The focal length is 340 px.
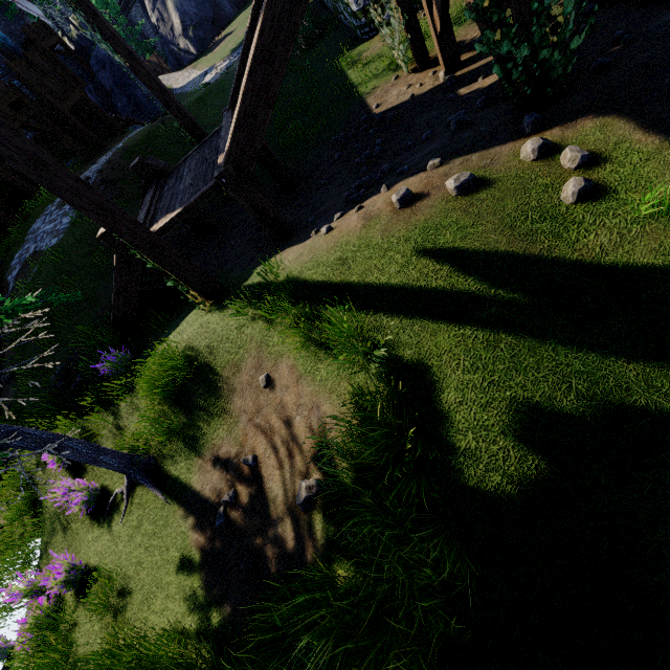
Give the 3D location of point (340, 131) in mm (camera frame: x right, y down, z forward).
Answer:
(174, -6168, 10148)

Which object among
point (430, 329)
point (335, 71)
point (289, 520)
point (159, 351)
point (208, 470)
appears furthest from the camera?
point (335, 71)

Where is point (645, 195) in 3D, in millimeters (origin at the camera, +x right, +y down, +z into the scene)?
(3169, -1427, 3420)

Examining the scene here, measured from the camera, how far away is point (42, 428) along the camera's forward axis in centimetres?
778

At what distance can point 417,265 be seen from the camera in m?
4.10

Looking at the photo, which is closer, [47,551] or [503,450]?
[503,450]

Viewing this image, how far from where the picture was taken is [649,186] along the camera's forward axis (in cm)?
319

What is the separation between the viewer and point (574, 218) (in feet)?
12.0

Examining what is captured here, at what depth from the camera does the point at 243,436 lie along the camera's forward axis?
5148 millimetres

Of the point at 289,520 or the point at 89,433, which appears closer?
the point at 289,520

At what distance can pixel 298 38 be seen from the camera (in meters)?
16.3

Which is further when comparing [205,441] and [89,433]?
[89,433]

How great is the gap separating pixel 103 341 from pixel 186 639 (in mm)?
6978

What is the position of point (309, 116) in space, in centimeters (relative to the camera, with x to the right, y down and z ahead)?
(-92, -787, 1208)

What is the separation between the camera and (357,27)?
41.8 feet

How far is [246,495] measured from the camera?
4.67m

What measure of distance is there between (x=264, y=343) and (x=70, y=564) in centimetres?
515

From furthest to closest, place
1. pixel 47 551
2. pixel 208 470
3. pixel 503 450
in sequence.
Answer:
pixel 47 551 > pixel 208 470 > pixel 503 450

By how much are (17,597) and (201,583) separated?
4.19 meters

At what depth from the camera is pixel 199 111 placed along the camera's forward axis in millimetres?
17625

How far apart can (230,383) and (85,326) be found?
20.6ft

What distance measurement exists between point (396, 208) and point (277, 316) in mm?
2337

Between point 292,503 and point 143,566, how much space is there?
3017 mm
